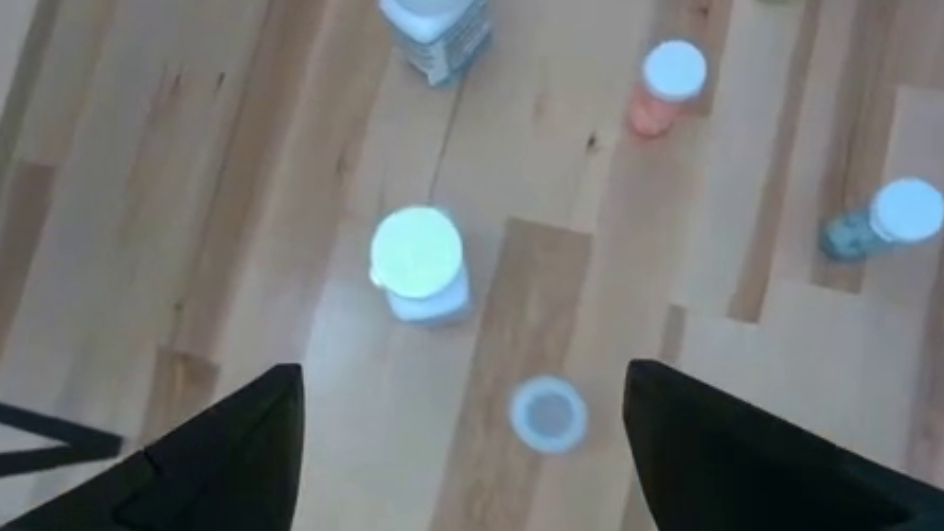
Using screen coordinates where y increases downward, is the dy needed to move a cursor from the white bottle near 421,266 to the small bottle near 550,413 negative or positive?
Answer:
Positive
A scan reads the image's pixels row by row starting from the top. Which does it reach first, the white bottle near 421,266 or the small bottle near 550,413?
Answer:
The white bottle
